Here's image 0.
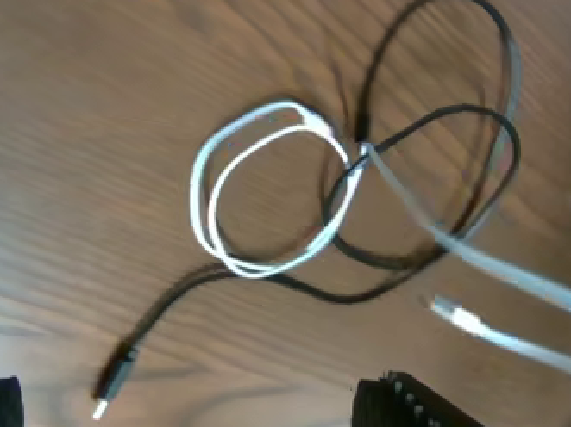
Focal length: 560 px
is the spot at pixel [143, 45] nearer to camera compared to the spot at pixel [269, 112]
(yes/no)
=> Yes
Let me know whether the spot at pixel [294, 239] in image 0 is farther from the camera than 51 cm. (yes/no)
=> No
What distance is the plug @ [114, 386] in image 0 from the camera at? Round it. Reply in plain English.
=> Looks like 32 cm.
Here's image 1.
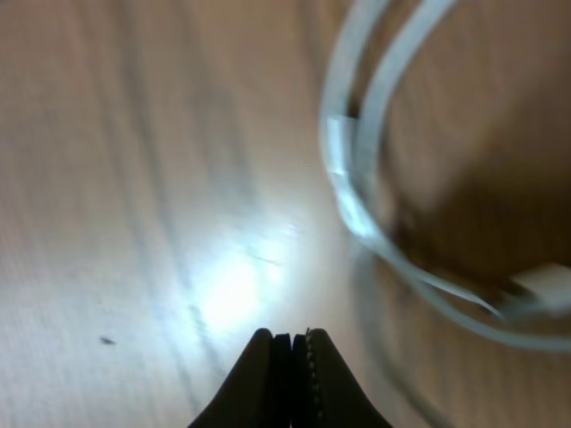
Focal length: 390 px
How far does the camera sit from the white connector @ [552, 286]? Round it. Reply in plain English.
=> 11 cm from the camera.
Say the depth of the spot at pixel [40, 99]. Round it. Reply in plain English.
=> Roughly 16 cm.
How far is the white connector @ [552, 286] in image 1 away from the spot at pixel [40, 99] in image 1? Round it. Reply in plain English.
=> Roughly 20 cm in a straight line.
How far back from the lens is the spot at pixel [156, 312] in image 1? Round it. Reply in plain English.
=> 16 cm.
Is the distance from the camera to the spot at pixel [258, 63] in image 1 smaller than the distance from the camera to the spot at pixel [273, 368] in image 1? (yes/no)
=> No
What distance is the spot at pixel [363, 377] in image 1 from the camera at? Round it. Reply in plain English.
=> 13 cm, roughly.
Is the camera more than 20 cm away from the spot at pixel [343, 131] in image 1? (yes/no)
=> No
